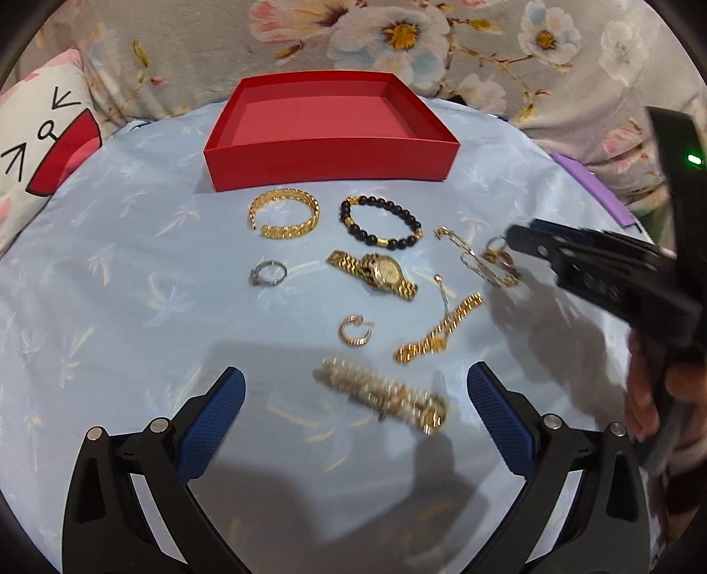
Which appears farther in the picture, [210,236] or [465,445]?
[210,236]

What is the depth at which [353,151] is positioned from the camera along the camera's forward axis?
0.718 feet

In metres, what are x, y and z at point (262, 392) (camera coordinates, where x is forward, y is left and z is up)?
(0.124, 0.046, -0.053)

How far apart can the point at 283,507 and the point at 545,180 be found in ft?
1.64

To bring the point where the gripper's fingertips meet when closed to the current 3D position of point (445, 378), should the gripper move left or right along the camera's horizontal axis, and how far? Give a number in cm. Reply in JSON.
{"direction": "right", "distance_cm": 5.1}

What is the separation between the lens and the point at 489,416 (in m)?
0.09

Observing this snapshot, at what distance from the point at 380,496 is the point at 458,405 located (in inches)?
2.51

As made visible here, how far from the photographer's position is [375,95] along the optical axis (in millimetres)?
371

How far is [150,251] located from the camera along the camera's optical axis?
6.76 inches

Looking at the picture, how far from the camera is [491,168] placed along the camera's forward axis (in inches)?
12.37

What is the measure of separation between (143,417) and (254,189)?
20.8cm

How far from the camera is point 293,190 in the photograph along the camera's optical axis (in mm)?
220

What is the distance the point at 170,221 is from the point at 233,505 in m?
0.22

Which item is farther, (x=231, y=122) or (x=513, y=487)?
(x=231, y=122)

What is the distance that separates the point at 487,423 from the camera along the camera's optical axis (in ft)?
0.28

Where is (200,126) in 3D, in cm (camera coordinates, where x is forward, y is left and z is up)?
(30.6, 22.9, 23.8)

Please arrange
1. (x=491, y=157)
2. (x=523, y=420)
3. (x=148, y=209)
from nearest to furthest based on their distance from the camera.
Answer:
1. (x=523, y=420)
2. (x=148, y=209)
3. (x=491, y=157)

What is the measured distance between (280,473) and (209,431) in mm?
48

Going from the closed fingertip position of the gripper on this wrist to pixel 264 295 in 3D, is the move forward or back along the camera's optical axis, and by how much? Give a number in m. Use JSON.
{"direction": "forward", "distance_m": 0.030}

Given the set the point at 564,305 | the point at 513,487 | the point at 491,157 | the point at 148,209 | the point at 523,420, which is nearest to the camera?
the point at 523,420

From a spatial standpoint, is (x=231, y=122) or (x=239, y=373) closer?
(x=239, y=373)

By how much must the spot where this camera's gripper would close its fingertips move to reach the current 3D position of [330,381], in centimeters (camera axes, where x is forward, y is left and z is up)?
(0.2, 1.2, -1.4)

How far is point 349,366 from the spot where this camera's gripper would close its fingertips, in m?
0.01

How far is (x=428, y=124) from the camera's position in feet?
0.90

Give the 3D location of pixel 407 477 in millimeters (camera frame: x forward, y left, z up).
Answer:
(105, -26, -92)

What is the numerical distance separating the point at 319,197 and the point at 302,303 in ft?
0.37

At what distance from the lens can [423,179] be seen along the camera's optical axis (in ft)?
0.87
